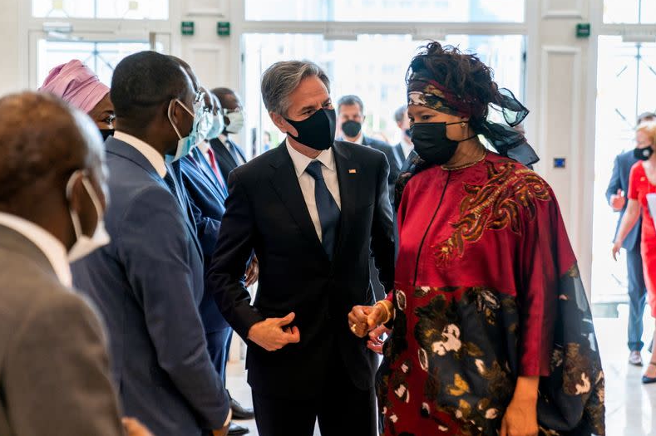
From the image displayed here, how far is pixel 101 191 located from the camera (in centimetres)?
120

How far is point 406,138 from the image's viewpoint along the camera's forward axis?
6.83 m

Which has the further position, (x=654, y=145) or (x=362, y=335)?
(x=654, y=145)

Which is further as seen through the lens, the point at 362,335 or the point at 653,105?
the point at 653,105

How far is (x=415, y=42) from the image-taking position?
7.07 m

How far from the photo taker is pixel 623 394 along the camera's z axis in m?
5.49

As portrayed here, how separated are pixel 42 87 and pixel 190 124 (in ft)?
3.94

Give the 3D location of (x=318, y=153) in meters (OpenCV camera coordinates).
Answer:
(-0.03, -0.22, 2.63)

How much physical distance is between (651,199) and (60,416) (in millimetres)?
5547

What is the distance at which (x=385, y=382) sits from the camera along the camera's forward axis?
2.33 m

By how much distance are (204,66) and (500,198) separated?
5099mm

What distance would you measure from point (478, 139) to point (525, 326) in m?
0.57

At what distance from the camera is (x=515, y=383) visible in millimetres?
2083

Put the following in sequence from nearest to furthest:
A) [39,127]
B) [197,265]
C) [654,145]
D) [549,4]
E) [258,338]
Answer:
[39,127]
[197,265]
[258,338]
[654,145]
[549,4]

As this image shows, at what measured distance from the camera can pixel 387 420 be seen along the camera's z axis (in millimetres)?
2308

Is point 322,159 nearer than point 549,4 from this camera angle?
Yes

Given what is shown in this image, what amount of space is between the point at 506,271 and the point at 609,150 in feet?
18.3

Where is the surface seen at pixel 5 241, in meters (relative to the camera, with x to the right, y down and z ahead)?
(-0.45, 0.03, 1.09)

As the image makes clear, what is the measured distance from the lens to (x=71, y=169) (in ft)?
3.71

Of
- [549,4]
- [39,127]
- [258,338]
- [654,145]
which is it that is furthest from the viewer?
[549,4]

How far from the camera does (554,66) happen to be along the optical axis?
22.7 ft

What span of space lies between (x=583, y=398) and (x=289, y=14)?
550cm

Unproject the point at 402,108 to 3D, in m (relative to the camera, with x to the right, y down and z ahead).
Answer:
(0.69, -1.02, 7.24)
